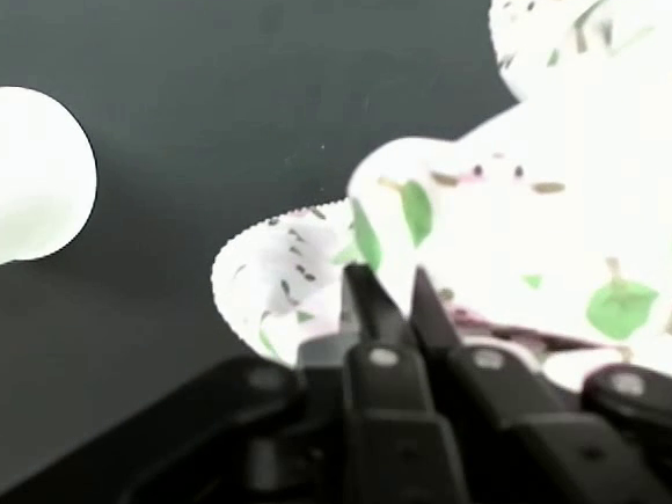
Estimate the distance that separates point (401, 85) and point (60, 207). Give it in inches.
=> My estimate is 7.0 inches.
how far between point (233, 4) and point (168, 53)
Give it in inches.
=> About 1.6 inches apart.
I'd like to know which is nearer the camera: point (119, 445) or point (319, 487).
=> The nearer one is point (119, 445).
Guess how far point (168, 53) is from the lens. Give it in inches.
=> Its depth is about 16.2 inches.
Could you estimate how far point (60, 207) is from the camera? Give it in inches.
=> That's 16.2 inches.
